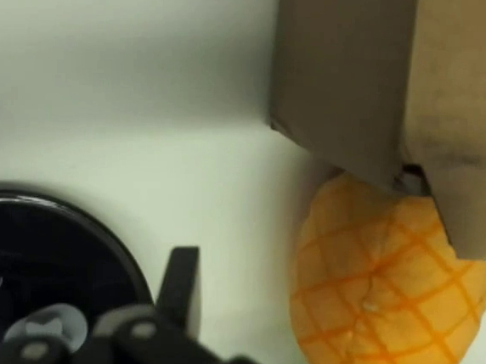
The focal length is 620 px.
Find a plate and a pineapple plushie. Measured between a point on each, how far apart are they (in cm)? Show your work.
Plate: pixel (55, 256), depth ≈ 24.2 cm
Pineapple plushie: pixel (387, 298), depth ≈ 22.5 cm
Offset across the image ≈ 12.5 cm
Depth offset = 24.2 − 22.5 = 1.7 cm
Straight-line distance = √(offset across the image² + depth offset²) = √(12.5² + 1.7²) = 12.6 cm
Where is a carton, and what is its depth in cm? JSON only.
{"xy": [479, 87], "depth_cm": 16.7}
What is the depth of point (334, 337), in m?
0.238
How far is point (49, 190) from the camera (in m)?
0.247
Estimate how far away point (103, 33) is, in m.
0.236
